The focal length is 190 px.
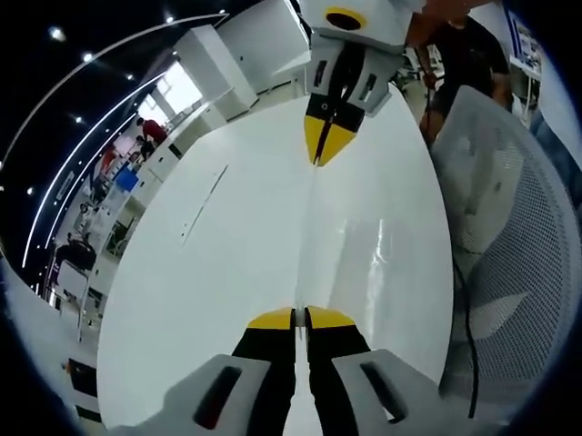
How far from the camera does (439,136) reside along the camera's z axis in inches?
10.81

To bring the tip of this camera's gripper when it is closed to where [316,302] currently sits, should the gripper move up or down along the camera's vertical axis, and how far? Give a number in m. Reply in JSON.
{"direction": "down", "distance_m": 0.062}

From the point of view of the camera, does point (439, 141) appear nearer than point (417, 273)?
No

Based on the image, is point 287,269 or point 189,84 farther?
point 189,84

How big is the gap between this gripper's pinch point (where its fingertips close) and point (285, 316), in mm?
30

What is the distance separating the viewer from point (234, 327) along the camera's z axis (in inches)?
10.73

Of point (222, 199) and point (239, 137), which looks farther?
point (239, 137)

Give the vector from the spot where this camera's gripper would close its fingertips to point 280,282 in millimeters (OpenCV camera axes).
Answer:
(-23, 45, 167)

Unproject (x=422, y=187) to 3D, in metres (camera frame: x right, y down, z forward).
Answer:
(0.215, -0.058, 0.275)

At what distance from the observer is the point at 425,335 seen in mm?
162

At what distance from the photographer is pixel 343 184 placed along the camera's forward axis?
352mm

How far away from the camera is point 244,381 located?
4.5 cm

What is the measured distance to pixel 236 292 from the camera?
1.018 ft

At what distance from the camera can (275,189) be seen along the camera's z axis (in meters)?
0.425

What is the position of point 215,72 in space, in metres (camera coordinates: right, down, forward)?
(-1.652, -3.019, 2.757)

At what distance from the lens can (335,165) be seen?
0.392m

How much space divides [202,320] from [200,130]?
2.887m

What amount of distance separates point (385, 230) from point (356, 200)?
7.8 cm

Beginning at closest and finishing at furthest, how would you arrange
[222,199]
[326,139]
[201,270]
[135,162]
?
[326,139], [201,270], [222,199], [135,162]

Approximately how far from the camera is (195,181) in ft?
2.164

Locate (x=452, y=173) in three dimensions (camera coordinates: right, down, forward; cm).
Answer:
(27.4, -8.3, 24.9)

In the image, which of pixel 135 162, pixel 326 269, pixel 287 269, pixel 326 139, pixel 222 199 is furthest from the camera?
pixel 135 162

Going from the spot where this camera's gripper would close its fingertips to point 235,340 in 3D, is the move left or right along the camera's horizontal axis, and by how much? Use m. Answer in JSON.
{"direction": "left", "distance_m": 0.098}

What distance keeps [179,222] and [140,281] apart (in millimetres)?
262

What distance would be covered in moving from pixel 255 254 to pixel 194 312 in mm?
185

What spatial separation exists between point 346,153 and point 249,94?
413.3 cm

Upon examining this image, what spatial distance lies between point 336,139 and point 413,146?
0.282m
